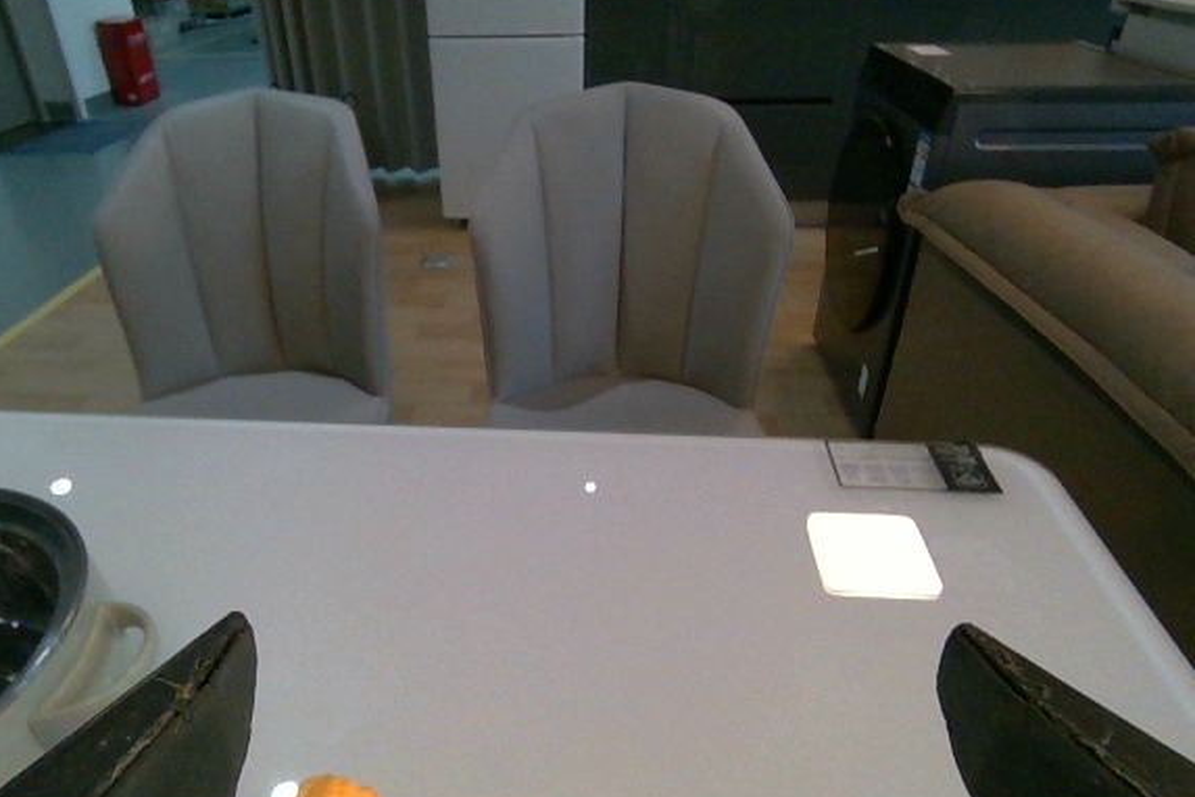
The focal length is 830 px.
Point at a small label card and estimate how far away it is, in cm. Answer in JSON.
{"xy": [864, 464], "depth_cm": 75.5}
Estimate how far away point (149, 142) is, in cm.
119.2
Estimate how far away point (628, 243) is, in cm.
120.9
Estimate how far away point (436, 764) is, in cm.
48.8
